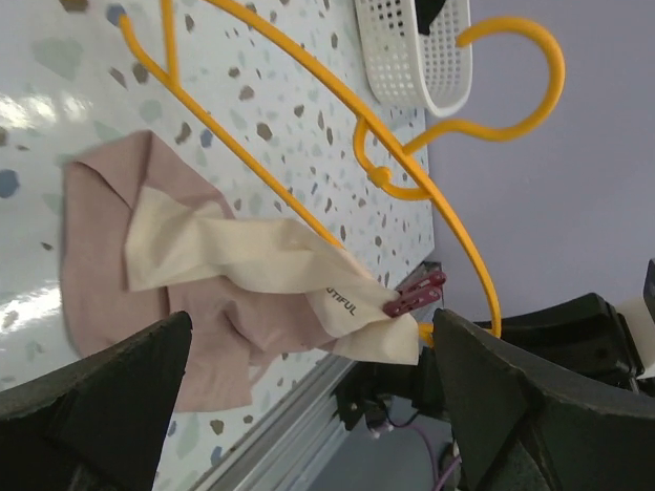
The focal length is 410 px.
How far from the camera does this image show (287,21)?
1.347ft

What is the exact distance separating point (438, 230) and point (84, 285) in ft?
2.152

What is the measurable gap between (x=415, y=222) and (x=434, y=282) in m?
0.445

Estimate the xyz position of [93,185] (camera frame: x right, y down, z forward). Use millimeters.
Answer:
(-149, -39, 262)

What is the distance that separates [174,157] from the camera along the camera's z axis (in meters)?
0.305

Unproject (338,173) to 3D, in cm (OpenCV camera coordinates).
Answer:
(1.4, -8.8, 50.3)

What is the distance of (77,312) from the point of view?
25.7cm

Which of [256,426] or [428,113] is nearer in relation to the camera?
[256,426]

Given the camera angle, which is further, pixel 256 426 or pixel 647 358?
pixel 256 426

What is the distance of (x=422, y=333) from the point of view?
318 millimetres

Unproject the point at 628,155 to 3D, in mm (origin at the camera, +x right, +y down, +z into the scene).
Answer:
(450, -134, 597)

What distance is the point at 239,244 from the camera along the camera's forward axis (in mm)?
305

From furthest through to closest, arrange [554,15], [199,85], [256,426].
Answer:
[554,15] > [256,426] > [199,85]

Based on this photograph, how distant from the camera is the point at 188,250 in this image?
294 mm

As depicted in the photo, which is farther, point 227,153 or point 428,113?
point 428,113

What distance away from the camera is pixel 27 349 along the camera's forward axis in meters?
0.237

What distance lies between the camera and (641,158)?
590 millimetres

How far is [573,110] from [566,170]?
9.2cm

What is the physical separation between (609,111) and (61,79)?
0.681 metres

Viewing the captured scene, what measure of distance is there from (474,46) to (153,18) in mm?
543

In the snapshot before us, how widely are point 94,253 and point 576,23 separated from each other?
68.4 centimetres

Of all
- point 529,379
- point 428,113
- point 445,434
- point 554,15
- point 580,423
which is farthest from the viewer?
point 445,434

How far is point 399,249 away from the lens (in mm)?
664
